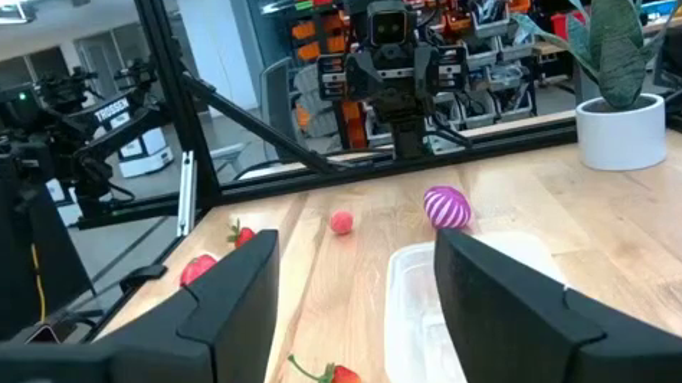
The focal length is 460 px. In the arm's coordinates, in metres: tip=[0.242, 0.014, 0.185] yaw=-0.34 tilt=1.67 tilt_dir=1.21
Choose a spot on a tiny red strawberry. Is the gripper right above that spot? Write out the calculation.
Tiny red strawberry: at (340, 380)
Going straight down, the gripper lands: below the image
Gap right in the image ≈ -0.033 m
Gap up in the image ≈ 0.178 m
Image right, in the arm's axes = (cos(yaw), sin(yaw)) = (cos(-0.34), sin(-0.34)) = (0.943, -0.333)
Image up, in the arm's axes = (-sin(yaw), cos(yaw)) = (0.333, 0.943)
Move = gap right · image right + gap up · image up = -0.033 · (0.943, -0.333) + 0.178 · (0.333, 0.943) = (0.028, 0.179) m
Target = tip + move = (0.242, 0.014) + (0.028, 0.179) = (0.270, 0.193) m
Length of the move = √(0.028² + 0.179²) = 0.181 m
Lined up (within 0.02 m)? 0.181 ≥ 0.02, so no
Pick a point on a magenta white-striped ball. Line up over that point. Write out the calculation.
Magenta white-striped ball: at (448, 210)
Going straight down, the gripper lands: below the image
Gap right in the image ≈ 0.106 m
Gap up in the image ≈ 0.384 m
Image right, in the arm's axes = (cos(yaw), sin(yaw)) = (cos(-0.34), sin(-0.34)) = (0.943, -0.333)
Image up, in the arm's axes = (-sin(yaw), cos(yaw)) = (0.333, 0.943)
Move = gap right · image right + gap up · image up = 0.106 · (0.943, -0.333) + 0.384 · (0.333, 0.943) = (0.228, 0.327) m
Target = tip + move = (0.242, 0.014) + (0.228, 0.327) = (0.470, 0.341) m
Length of the move = √(0.228² + 0.327²) = 0.399 m
Lined up to begin with (within 0.02 m)? 0.399 ≥ 0.02, so no
